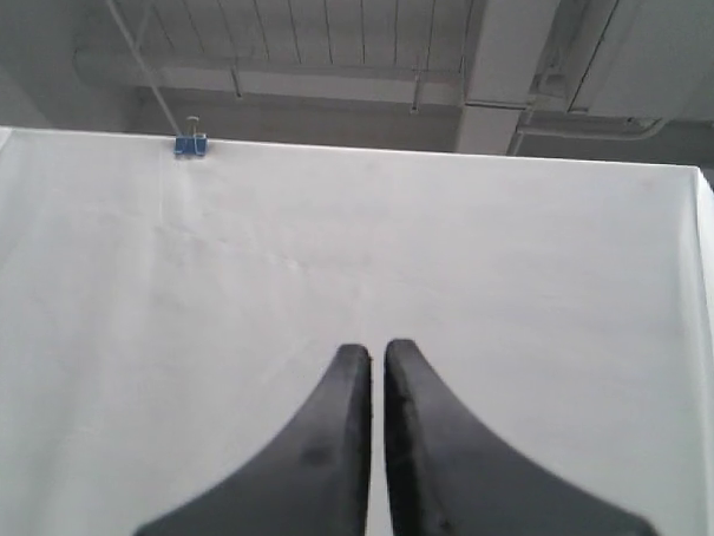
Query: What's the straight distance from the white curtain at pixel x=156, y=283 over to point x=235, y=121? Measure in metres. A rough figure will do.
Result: Estimated: 3.37m.
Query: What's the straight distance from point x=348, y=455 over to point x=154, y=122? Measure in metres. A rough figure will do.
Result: Estimated: 4.54m.
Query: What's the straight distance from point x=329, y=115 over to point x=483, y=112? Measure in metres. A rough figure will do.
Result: Estimated: 1.23m.
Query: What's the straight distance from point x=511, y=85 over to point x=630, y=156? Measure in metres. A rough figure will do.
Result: Estimated: 0.97m.
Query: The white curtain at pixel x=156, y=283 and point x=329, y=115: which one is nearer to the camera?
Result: That's the white curtain at pixel x=156, y=283.
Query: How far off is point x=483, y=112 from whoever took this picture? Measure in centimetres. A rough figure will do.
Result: Its depth is about 308cm.
